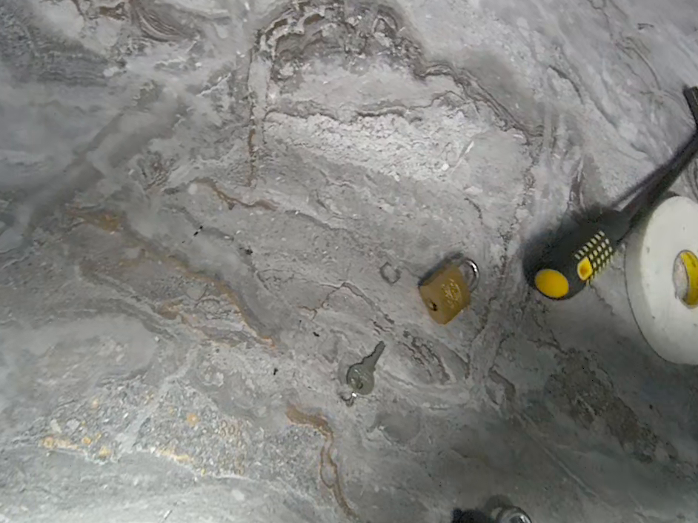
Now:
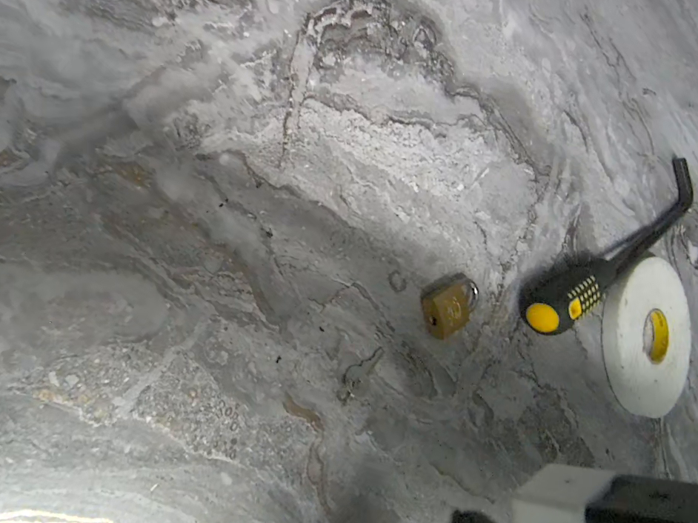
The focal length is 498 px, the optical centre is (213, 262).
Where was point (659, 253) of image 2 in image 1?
[681, 191]
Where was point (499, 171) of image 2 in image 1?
[486, 142]
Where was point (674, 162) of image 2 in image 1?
[686, 93]
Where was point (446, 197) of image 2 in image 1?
[431, 179]
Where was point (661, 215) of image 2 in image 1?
[678, 151]
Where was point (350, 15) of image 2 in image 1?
[302, 22]
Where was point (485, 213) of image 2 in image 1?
[476, 187]
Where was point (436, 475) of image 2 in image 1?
[460, 459]
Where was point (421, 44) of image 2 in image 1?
[382, 34]
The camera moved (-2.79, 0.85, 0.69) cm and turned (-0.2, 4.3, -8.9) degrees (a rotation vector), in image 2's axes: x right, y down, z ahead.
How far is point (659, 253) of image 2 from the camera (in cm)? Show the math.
Same point in image 1: (681, 191)
Lens distortion: small
With the camera's turn undone = (681, 191) rotated by (0.2, -4.3, 8.9) degrees = (620, 260)
Parallax in x = 620 - 659 = -39 px
Pixels from centre = 620 - 213 = 407 px
Depth = (focal length * move right - pixels from centre * move ahead) / parallax = (498 * (-2.79) - 407 * 0.69) / (-39) = (-1389.42 - 280.83) / (-39) = -1670.25 / (-39) = 42.8 cm
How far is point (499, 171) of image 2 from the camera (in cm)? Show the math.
Same point in image 1: (486, 142)
Lens distortion: small, but non-square pixels can throw off triangulation
Estimated depth ≈ 32.9 cm
